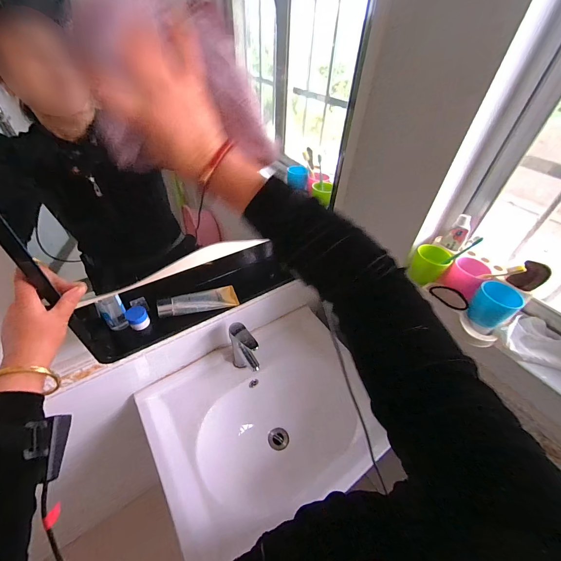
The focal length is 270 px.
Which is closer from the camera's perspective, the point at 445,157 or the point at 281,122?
the point at 445,157

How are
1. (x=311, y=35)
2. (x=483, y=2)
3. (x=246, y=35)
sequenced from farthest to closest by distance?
(x=246, y=35) > (x=311, y=35) > (x=483, y=2)

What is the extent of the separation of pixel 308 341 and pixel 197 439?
41.6cm

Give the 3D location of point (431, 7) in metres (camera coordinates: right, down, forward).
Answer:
(0.262, -0.475, 0.473)

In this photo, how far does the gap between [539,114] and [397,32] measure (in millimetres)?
300

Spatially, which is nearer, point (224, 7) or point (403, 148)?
point (403, 148)

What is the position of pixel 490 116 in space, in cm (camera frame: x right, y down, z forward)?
(39.3, -30.7, 50.9)

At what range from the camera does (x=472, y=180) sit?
59.9 centimetres

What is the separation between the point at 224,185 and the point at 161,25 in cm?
13.9

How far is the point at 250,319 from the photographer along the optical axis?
89.0 centimetres

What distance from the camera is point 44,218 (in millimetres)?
835

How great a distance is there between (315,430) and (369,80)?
946 millimetres

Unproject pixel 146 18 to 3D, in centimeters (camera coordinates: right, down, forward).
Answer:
(-11.2, -21.9, 22.7)

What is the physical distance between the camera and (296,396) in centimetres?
87.5

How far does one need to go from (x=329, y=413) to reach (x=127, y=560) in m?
0.610

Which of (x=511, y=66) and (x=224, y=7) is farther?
(x=224, y=7)

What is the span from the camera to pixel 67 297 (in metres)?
0.369

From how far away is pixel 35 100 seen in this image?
56.3cm

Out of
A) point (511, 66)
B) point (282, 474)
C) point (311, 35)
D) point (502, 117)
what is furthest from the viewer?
point (311, 35)

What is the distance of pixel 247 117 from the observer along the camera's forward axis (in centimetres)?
29.1

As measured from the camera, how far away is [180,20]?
0.245 m

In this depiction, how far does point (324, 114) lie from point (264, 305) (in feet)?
2.618

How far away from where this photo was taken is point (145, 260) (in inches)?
33.39
